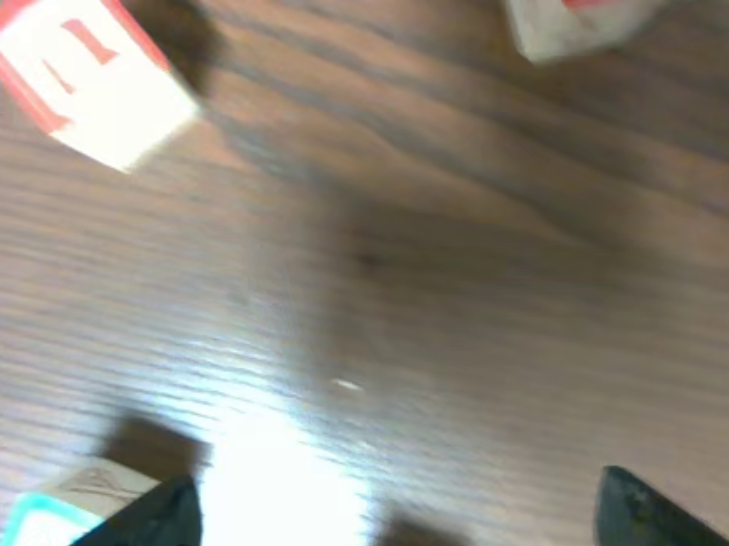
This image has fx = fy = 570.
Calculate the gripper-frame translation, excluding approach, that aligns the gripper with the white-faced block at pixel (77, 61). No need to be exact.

Relative to where the gripper currently aims, the white-faced block at pixel (77, 61) lies 3 inches to the left and 3 inches up.

